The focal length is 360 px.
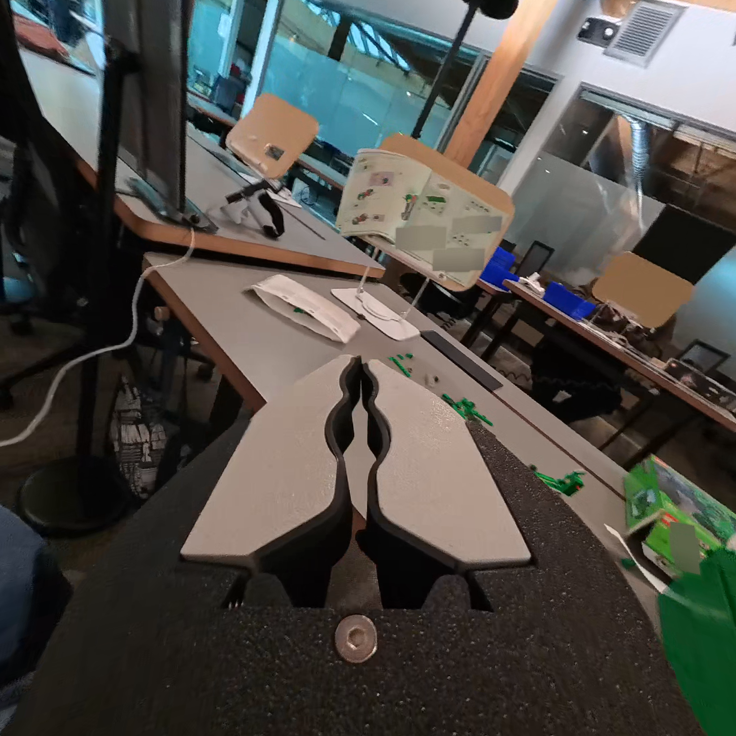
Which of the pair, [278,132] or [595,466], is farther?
[278,132]

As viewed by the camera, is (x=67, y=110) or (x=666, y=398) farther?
(x=666, y=398)

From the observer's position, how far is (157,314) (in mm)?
641

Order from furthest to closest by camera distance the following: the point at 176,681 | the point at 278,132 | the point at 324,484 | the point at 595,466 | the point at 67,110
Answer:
the point at 278,132 > the point at 67,110 > the point at 595,466 > the point at 324,484 > the point at 176,681

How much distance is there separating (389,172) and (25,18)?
6.131 ft

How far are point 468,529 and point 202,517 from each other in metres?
0.051

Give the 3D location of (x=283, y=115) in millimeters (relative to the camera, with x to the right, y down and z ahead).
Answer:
(-287, -838, 1264)

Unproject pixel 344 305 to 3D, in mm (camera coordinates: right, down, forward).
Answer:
(-58, -148, 897)

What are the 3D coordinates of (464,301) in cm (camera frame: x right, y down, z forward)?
(72.1, -48.3, 275.7)

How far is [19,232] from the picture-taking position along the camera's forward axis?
1.078 m

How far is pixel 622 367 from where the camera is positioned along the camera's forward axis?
182.7cm

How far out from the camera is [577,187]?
3.771 m

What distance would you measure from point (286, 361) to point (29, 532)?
1.165 ft

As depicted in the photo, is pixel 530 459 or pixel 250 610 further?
pixel 530 459

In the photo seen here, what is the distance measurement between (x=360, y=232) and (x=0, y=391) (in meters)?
1.099

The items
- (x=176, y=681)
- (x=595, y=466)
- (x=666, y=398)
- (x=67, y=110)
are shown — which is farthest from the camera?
(x=666, y=398)

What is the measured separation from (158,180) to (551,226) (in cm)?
419.5

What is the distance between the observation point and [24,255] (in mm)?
1042

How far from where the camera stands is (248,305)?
0.664 metres

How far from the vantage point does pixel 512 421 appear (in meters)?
0.802

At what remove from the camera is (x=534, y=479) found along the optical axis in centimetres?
7.9

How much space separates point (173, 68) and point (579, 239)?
164.40 inches

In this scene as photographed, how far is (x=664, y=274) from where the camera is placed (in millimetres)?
1644
